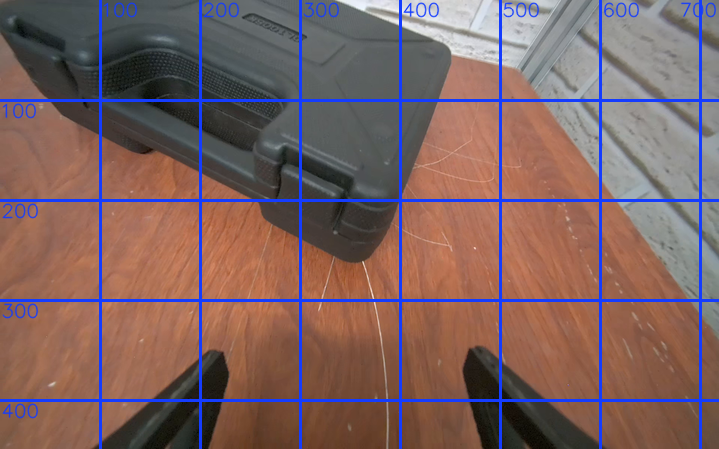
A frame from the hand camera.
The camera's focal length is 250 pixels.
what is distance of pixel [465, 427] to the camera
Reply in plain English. From where the picture was taken, pixel [465, 427] is about 12.2 cm away.
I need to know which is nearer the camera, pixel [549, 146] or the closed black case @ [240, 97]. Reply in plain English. Comparing pixel [549, 146] with the closed black case @ [240, 97], the nearer to the camera is the closed black case @ [240, 97].
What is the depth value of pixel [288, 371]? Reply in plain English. From the lens, pixel [288, 371] is about 12.1 cm away.
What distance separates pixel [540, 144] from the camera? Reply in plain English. The depth of pixel [540, 144] is 27.6 cm.
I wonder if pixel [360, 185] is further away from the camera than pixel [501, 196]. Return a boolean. false
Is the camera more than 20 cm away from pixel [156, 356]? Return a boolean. false
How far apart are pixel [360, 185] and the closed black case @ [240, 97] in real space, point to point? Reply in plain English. The 3D distance between pixel [360, 185] and the closed black case @ [240, 97] comes to 9.2 cm.
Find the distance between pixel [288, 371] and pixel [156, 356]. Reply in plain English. Pixel [288, 371] and pixel [156, 356] sit about 6.0 cm from each other.
